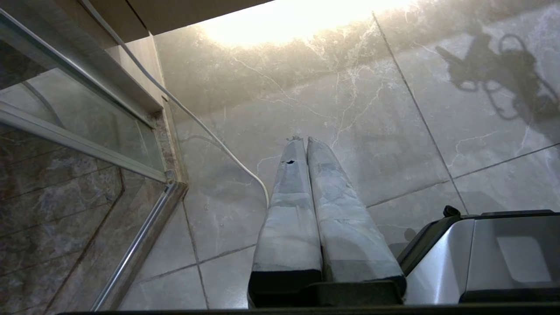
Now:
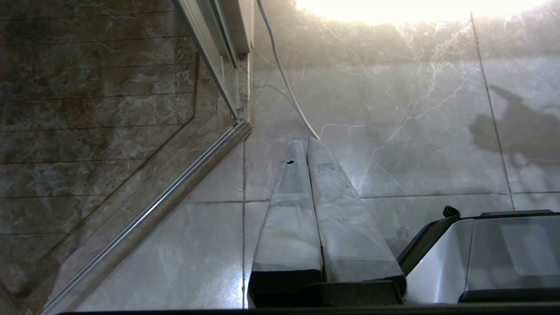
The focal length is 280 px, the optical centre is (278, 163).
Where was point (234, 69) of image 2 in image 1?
[151, 130]
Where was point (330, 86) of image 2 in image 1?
[256, 119]
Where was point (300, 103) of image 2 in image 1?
[230, 144]
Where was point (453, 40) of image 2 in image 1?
[363, 42]
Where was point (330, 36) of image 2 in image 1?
[244, 68]
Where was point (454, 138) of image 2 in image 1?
[387, 139]
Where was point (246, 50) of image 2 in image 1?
[159, 108]
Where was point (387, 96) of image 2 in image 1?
[314, 114]
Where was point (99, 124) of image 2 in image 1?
[22, 226]
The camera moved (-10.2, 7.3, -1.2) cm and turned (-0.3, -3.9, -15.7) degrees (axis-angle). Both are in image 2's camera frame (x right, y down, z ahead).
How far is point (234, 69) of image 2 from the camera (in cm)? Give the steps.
Same point in image 1: (151, 130)
Lens distortion: small
Corrected for the turn = (151, 130) rotated by (0.3, 3.9, 15.7) degrees = (186, 100)
Parallax in x = 186 - 234 = -48 px
Pixels from centre = 186 - 278 = -92 px
Depth = (focal length * move right - pixels from centre * move ahead) / parallax = (280 * (-10.2) - (-92) * (-1.2)) / (-48) = (-2856 - 110.4) / (-48) = -2966.4 / (-48) = 61.8 cm
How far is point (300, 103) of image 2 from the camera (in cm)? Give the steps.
Same point in image 1: (230, 144)
Lens distortion: small
Corrected for the turn = (230, 144) rotated by (0.3, 3.9, 15.7) degrees = (256, 133)
Parallax in x = 256 - 300 = -44 px
Pixels from centre = 256 - 278 = -22 px
Depth = (focal length * move right - pixels from centre * move ahead) / parallax = (280 * (-10.2) - (-22) * (-1.2)) / (-44) = (-2856 - 26.4) / (-44) = -2882.4 / (-44) = 65.5 cm
